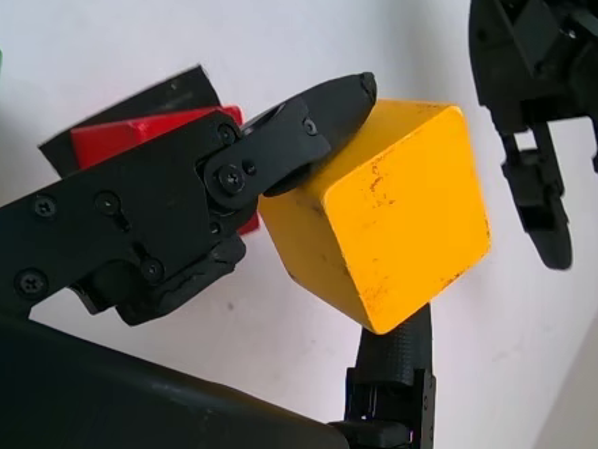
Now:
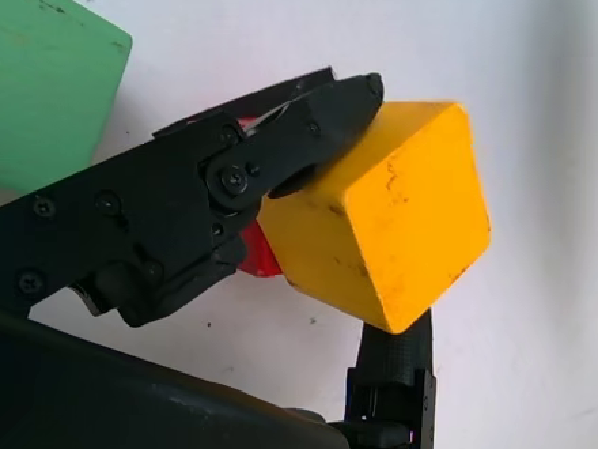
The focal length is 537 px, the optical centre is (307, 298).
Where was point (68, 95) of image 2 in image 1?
out of view
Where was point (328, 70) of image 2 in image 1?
[198, 68]
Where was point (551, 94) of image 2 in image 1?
[409, 68]
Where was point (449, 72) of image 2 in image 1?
[312, 58]
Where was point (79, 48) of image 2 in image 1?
out of view
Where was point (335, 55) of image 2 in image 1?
[202, 53]
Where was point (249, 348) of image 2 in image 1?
[173, 342]
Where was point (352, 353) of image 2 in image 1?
[273, 331]
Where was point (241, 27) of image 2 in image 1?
[107, 37]
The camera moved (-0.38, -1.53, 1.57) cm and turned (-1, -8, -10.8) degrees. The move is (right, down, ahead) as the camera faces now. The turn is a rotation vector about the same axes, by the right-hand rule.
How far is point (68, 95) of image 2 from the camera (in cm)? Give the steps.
In image 1: out of view, so can't triangulate
Depth ~ 12.3 cm
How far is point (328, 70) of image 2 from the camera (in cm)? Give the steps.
In image 1: (198, 68)
Lens distortion: small
With the camera's turn undone = (198, 68) rotated by (1, 8, 10.8) degrees = (319, 51)
Shift in y = 51 - 70 = -19 px
Pixels from centre = 51 - 298 = -247 px
Depth = (focal length * move down - pixels from centre * move ahead) / shift = (537 * (-1.53) - (-247) * 1.57) / (-19) = (-821.61 - (-387.79)) / (-19) = -433.82 / (-19) = 22.8 cm
